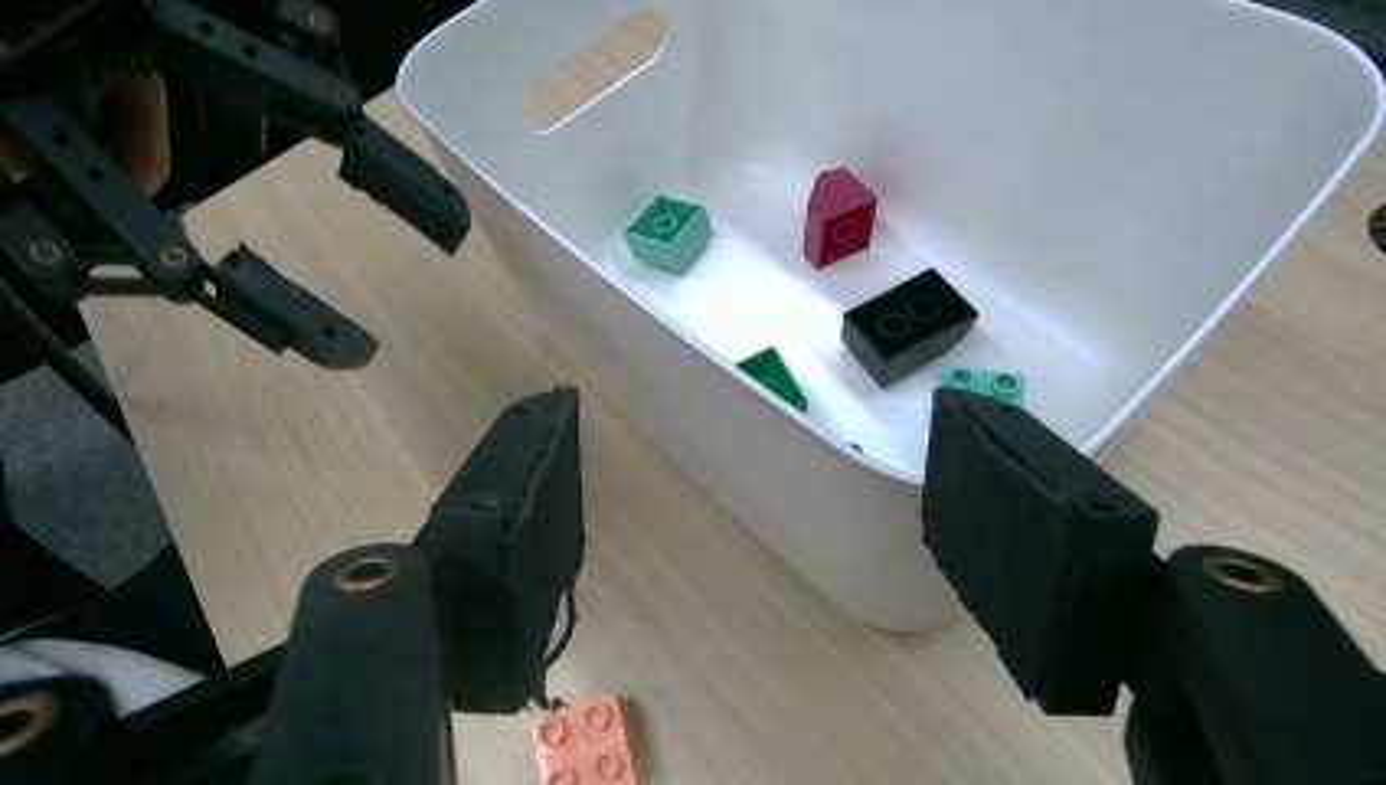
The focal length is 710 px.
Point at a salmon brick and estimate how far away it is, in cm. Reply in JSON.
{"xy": [586, 744], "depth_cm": 24.2}
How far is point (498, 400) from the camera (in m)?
0.349
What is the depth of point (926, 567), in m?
0.178
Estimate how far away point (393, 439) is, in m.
0.346
